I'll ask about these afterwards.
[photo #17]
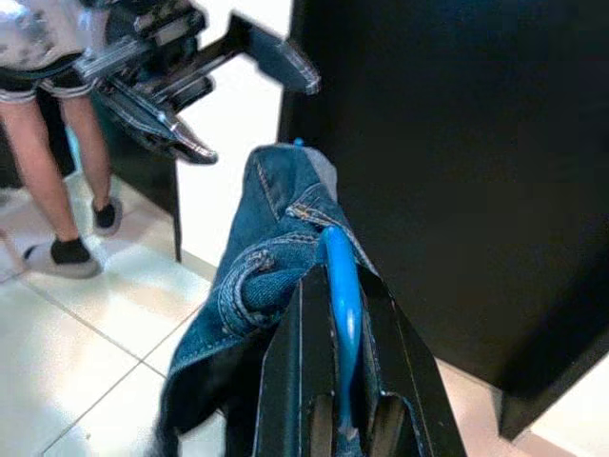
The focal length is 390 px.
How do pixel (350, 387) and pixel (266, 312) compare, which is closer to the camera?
Pixel (350, 387)
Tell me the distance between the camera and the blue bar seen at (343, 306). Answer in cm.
About 7.9 cm
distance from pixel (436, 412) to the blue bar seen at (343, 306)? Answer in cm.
About 2.5 cm
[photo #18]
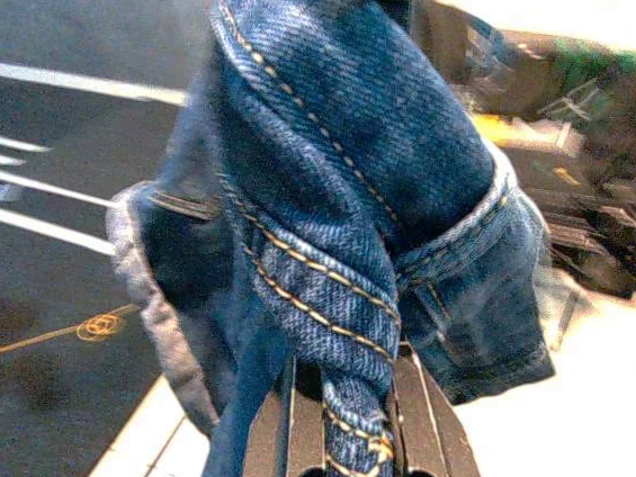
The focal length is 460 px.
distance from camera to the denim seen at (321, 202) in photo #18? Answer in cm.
About 7.6 cm
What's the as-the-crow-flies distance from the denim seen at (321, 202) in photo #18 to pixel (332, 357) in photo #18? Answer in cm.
About 2.6 cm
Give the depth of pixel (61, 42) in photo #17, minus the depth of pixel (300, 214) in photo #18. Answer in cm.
16.3 cm
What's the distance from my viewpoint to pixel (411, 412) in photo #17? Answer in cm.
About 6.5 cm
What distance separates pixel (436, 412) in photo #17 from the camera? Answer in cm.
About 6.5 cm
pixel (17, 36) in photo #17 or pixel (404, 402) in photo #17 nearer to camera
Pixel (404, 402) in photo #17
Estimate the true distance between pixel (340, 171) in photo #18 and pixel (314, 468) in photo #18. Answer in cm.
About 5.2 cm
